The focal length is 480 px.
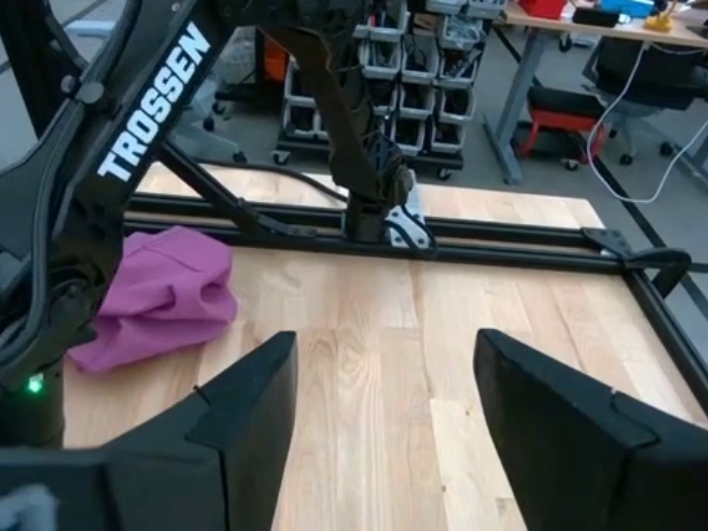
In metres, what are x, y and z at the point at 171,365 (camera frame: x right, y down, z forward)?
(-0.185, 0.101, 0.478)

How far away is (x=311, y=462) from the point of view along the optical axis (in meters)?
0.424

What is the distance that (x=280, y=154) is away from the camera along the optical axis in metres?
2.302

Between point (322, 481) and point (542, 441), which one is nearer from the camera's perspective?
point (542, 441)

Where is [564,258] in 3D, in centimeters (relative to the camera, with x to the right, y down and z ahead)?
(28.5, -0.9, 65.3)

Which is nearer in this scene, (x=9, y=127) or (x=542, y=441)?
(x=542, y=441)

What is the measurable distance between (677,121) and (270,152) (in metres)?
2.600

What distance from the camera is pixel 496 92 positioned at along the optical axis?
313.1 centimetres

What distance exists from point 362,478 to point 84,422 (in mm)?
256

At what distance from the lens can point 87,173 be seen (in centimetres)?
22.7

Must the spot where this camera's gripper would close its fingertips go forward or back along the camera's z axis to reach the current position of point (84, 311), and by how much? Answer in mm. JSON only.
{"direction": "forward", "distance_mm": 130}

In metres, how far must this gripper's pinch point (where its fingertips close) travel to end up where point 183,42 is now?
0.219

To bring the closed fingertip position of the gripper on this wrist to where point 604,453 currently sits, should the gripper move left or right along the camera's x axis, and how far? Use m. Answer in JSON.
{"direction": "right", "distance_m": 0.025}

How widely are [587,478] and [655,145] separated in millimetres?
3529

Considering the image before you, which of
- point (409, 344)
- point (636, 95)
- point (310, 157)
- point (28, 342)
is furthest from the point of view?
point (636, 95)

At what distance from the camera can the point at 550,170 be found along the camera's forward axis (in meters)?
2.589

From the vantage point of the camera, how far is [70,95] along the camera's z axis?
0.238 m

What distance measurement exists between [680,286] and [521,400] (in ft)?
7.767

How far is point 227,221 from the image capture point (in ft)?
2.072

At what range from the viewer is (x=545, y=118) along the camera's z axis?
2.481 metres

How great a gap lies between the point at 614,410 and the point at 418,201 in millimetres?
637

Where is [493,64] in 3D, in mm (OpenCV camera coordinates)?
(1011, -1462, 3489)

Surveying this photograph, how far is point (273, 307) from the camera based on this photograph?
550 millimetres

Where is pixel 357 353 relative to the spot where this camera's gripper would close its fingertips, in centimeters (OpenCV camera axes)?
(-0.4, 7.6, 40.8)

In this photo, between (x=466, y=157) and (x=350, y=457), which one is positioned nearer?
(x=350, y=457)

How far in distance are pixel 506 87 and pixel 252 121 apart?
1.725 metres

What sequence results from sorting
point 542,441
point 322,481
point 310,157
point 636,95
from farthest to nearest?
point 636,95 → point 310,157 → point 322,481 → point 542,441
